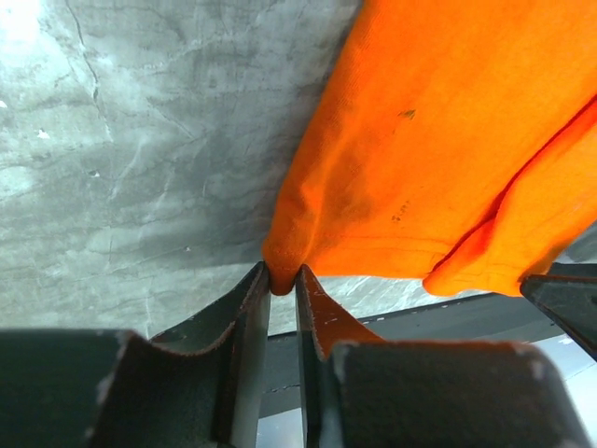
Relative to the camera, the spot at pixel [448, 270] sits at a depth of 186 millimeters.
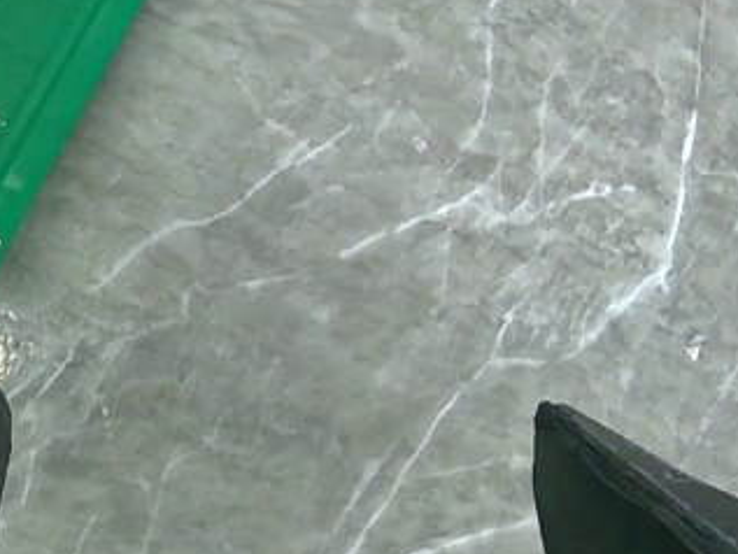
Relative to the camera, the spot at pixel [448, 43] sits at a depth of 424 millimeters.
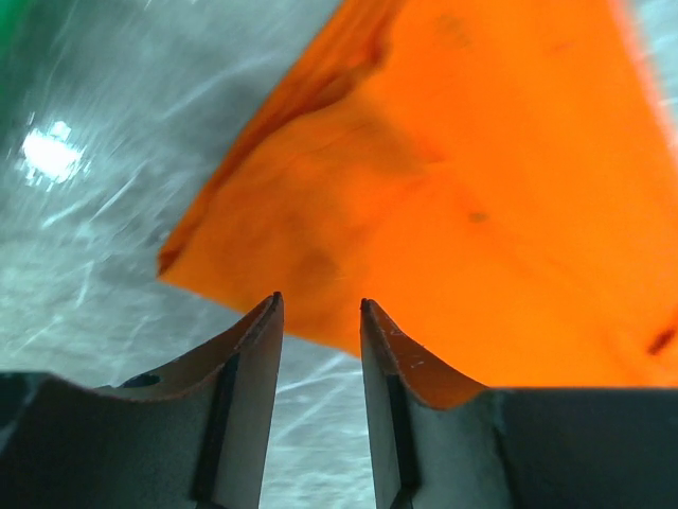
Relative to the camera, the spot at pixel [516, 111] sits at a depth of 189 millimeters.
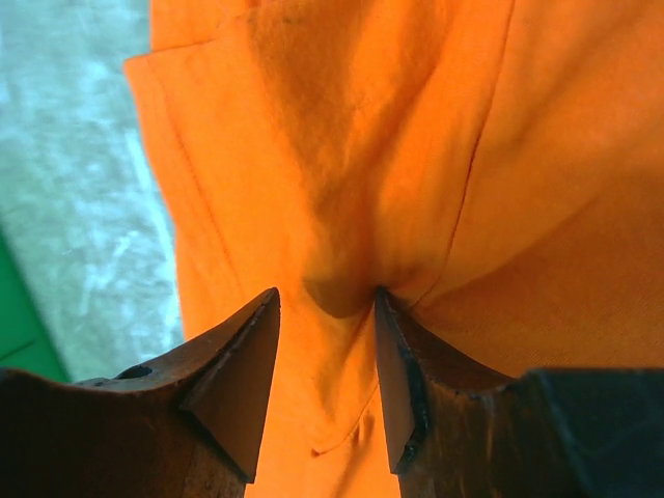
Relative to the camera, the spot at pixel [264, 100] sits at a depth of 126 millimeters.
